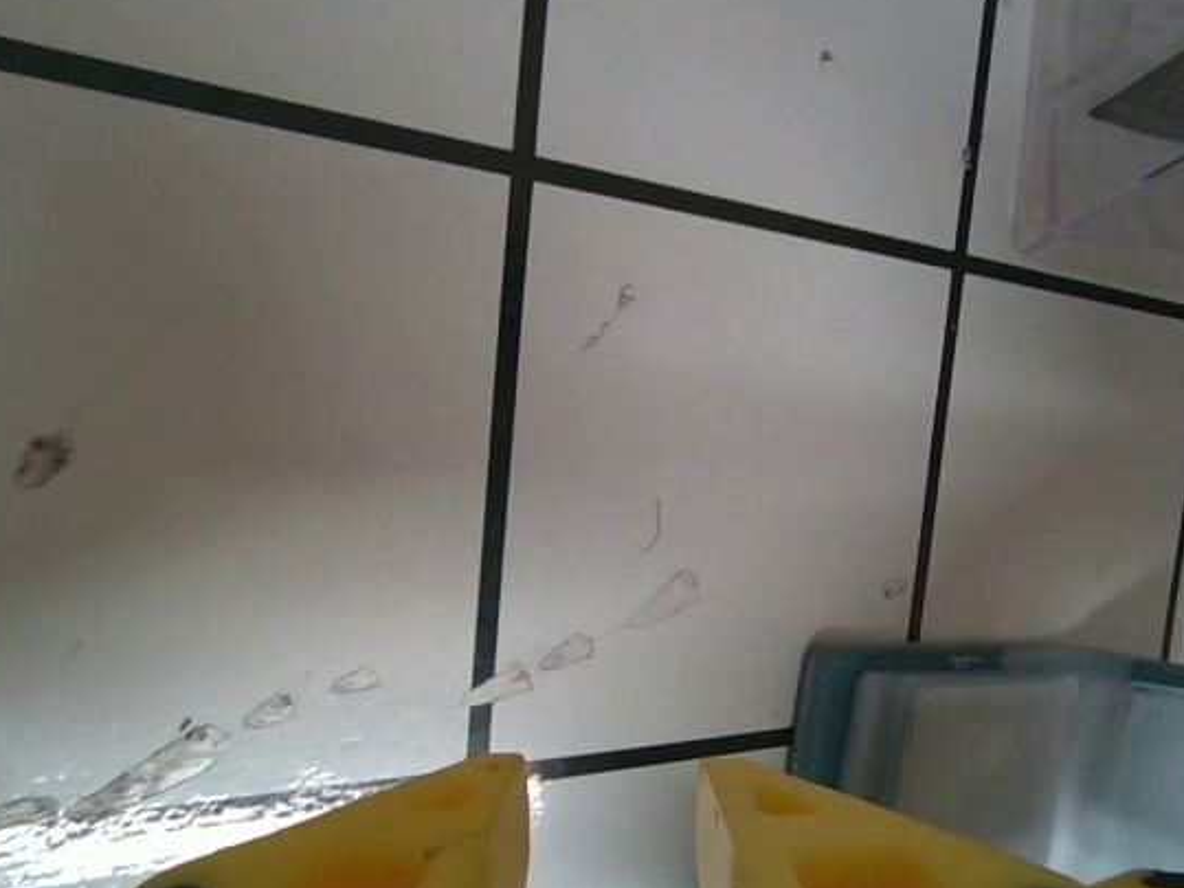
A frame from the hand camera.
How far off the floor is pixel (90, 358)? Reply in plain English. It's 0.0 centimeters up.
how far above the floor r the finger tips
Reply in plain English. I'd estimate 5.4 centimeters.
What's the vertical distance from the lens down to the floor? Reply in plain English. The camera is at 13.1 centimeters.
